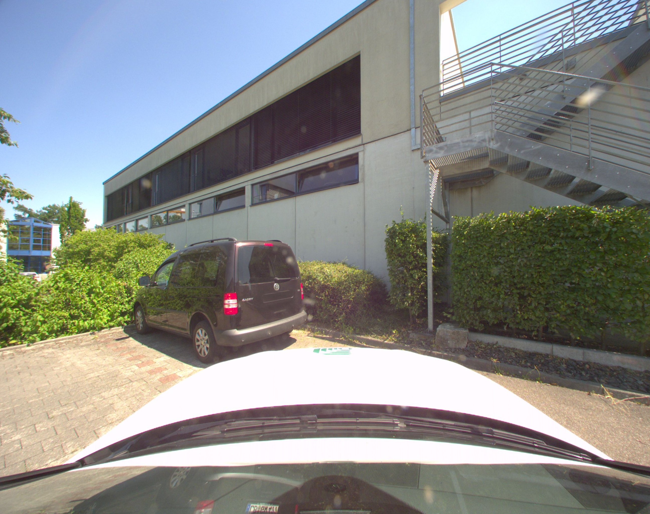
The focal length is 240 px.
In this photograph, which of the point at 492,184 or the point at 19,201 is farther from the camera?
the point at 19,201

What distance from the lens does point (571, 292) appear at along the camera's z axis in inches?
126

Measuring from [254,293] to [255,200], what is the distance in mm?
8304

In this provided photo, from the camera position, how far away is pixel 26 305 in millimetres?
4586

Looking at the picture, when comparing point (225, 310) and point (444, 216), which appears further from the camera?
point (444, 216)

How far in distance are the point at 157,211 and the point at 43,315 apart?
13999 mm

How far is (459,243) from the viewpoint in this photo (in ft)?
13.7

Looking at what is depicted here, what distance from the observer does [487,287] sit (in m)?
3.72

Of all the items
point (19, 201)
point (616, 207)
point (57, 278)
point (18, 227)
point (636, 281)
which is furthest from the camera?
point (19, 201)

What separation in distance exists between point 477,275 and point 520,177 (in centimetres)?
210

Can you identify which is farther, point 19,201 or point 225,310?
point 19,201

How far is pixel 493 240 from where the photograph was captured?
3670 millimetres

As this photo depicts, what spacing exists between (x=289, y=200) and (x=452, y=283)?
698 centimetres

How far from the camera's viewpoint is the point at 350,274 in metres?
5.35

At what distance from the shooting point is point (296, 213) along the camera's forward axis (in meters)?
9.18

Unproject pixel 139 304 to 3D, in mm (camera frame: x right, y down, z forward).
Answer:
(-4262, 1090, 5445)

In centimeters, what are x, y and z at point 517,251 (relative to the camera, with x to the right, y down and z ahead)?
(270, -6, 350)

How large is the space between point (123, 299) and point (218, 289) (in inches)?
169

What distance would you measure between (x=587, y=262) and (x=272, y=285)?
4.31 meters

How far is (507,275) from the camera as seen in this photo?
3.58 m

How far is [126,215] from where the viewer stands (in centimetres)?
2030

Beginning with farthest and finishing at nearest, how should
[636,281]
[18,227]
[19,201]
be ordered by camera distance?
[19,201] → [18,227] → [636,281]

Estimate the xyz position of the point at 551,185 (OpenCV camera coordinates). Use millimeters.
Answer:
(3750, -1160, 4104)
